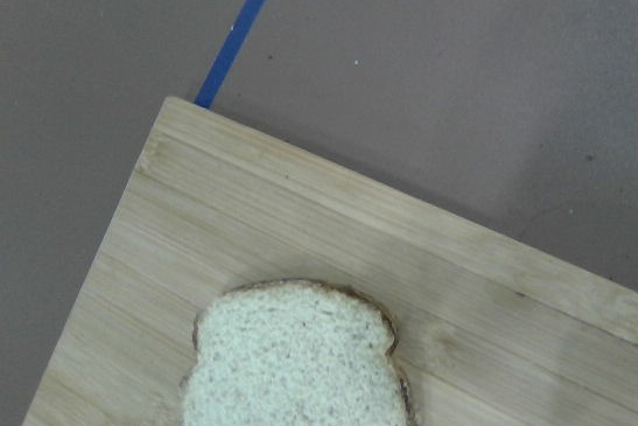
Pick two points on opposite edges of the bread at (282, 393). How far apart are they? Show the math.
True span ≈ 9.9 cm
Edges: (184, 393), (407, 393)
Apparent span = 407 − 184 = 223 px
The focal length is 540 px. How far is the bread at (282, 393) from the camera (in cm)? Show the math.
Depth = focal length × true span ÷ apparent span = 540 × 9.9 ÷ 223 = 24.0 cm
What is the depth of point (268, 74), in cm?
27.2
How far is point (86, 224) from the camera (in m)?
0.293
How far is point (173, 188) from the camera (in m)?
0.264
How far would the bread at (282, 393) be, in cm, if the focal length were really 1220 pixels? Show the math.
Depth = focal length × true span ÷ apparent span = 1220 × 9.9 ÷ 223 = 54.2 cm
